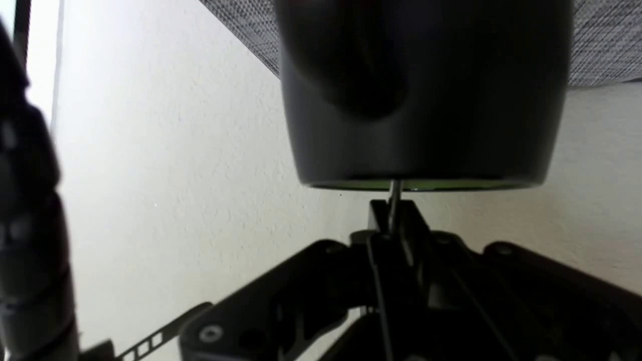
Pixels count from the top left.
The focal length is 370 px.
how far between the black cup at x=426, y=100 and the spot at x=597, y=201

34.3 centimetres

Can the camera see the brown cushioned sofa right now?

no

